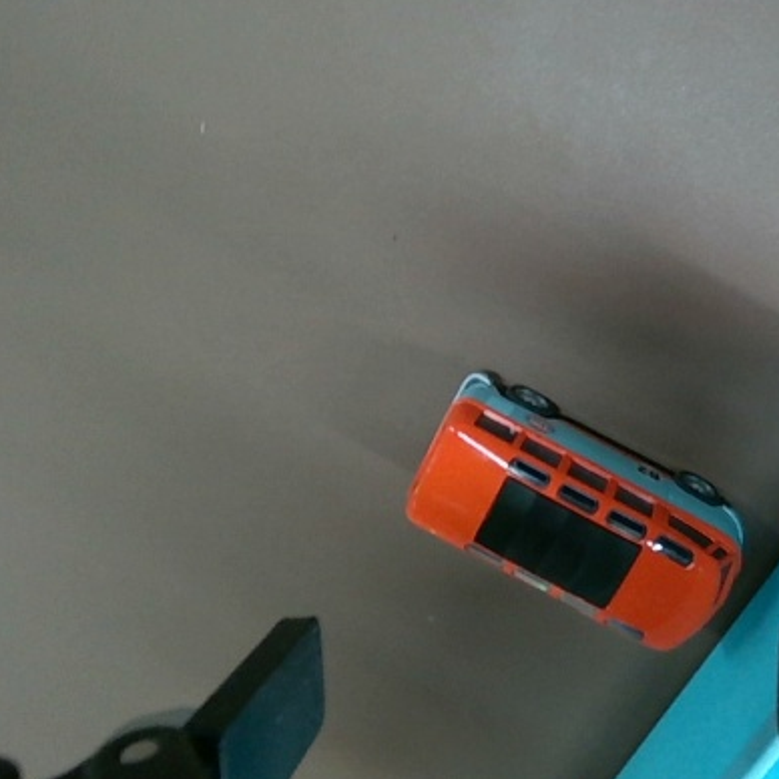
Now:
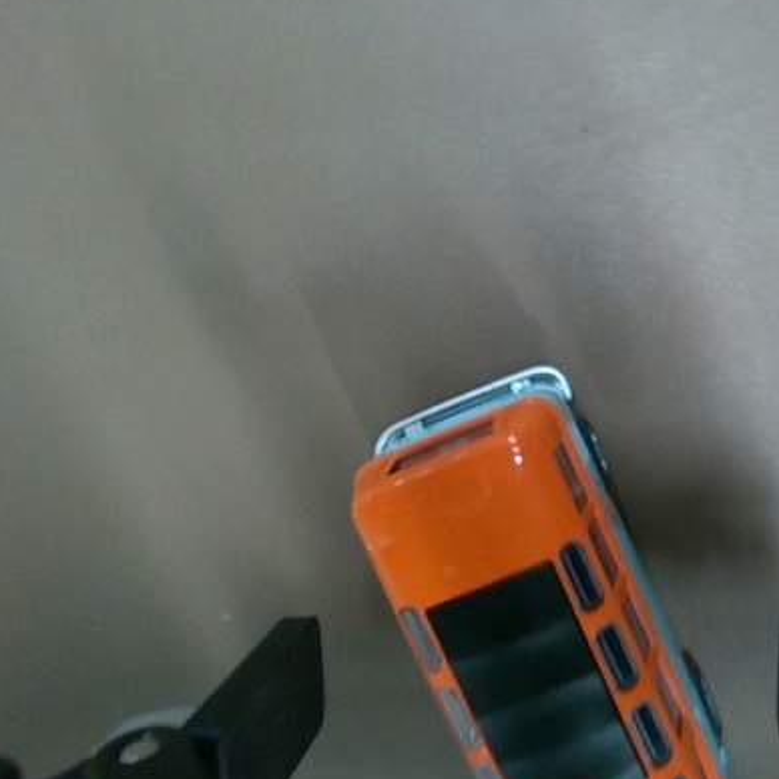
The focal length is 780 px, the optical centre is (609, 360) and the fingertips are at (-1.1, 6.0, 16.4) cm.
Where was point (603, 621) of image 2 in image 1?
[556, 486]
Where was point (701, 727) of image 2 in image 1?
[679, 502]
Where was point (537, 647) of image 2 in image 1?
[530, 520]
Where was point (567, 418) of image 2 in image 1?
[486, 397]
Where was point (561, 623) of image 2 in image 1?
[531, 500]
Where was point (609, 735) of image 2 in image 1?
[597, 536]
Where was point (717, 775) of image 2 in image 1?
[702, 520]
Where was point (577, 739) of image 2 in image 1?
[586, 549]
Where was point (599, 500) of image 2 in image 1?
[530, 427]
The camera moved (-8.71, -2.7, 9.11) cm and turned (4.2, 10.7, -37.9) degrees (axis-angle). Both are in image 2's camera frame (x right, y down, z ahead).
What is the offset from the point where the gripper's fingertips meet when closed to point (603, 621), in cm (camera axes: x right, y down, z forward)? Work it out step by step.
In image 1: (556, 486)
Lens distortion: small
With the camera's turn undone = (556, 486) rotated by (-4.2, -10.7, 37.9) degrees = (325, 437)
Parallax in x = 325 - 603 = -278 px
Pixels from centre = 325 - 609 = -284 px
Depth = (focal length × move right - pixels from centre × move ahead) / parallax = (780 × (-8.71) - (-284) × 9.11) / (-278) = (-6793.8 - (-2587.24)) / (-278) = -4206.56 / (-278) = 15.1 cm
Right of the camera = (x - centre x) × depth / focal length = (603 - 609) × 15.1 / 780 = -0.1 cm
Down from the camera = (y - centre y) × depth / focal length = (621 - 360) × 15.1 / 780 = 5.1 cm
Offset = (right, down, depth) - fingertips = (-0.1, 5.1, 15.1) - (-1.1, 6.0, 16.4) = (1.0, -0.9, -1.3) cm
Would the fingertips close on that exact spot? maybe
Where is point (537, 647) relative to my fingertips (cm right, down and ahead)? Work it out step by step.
In image 1: (530, 520)
Lens distortion: small
With the camera's turn undone = (530, 520) rotated by (-4.2, -10.7, 37.9) degrees = (279, 449)
Parallax in x = 279 - 537 = -258 px
Pixels from centre = 279 - 609 = -330 px
Depth = (focal length × move right - pixels from centre × move ahead) / parallax = (780 × (-8.71) - (-330) × 9.11) / (-258) = (-6793.8 - (-3006.3)) / (-258) = -3787.5 / (-258) = 14.7 cm
Right of the camera = (x - centre x) × depth / focal length = (537 - 609) × 14.7 / 780 = -1.4 cm
Down from the camera = (y - centre y) × depth / focal length = (647 - 360) × 14.7 / 780 = 5.4 cm
Offset = (right, down, depth) - fingertips = (-1.4, 5.4, 14.7) - (-1.1, 6.0, 16.4) = (-0.3, -0.6, -1.7) cm
Would the fingertips close on that exact spot? yes
